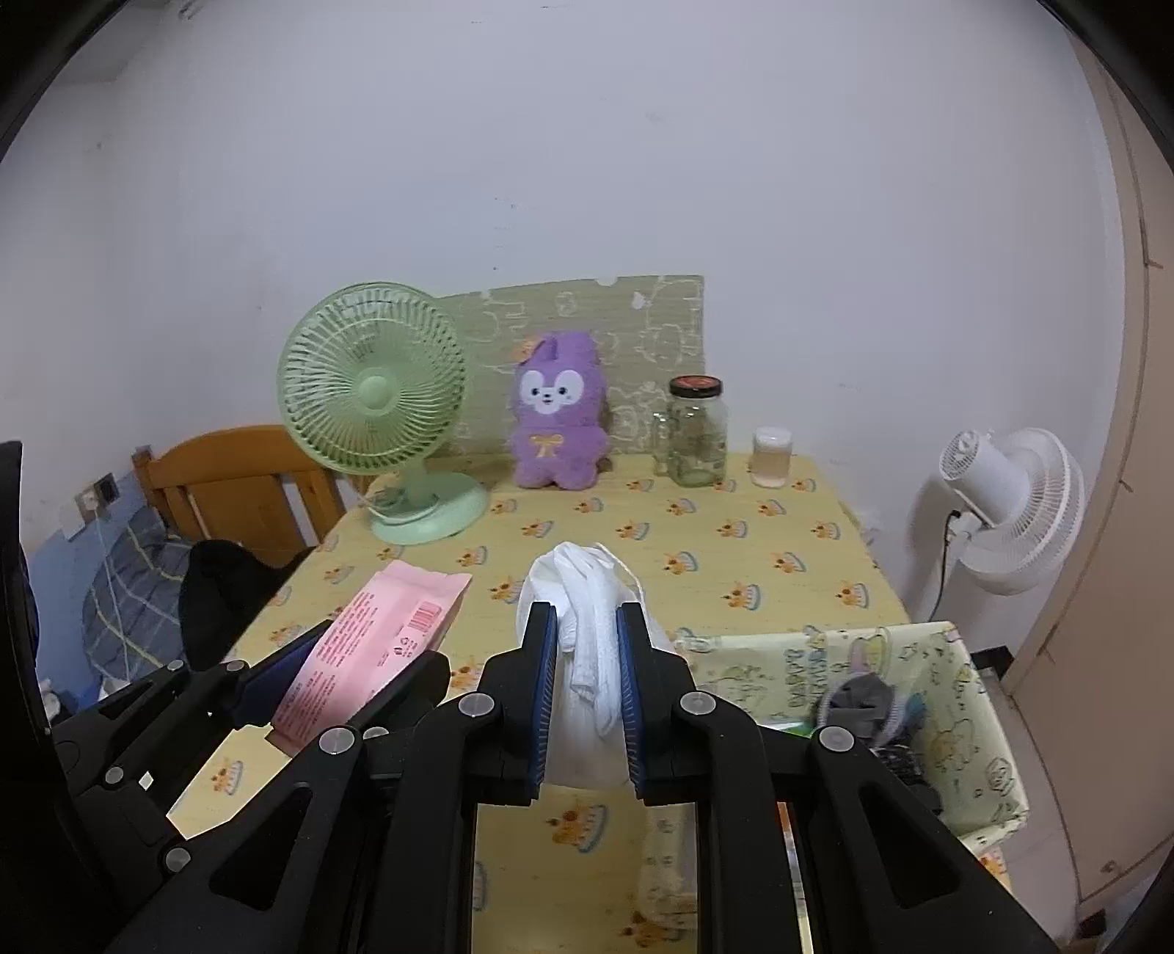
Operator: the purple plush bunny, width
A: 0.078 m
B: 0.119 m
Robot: B
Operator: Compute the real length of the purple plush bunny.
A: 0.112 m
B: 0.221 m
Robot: B
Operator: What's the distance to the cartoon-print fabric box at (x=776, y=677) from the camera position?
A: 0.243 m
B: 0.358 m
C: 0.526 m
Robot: A
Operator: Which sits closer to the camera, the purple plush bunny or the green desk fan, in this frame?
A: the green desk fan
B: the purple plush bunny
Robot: A
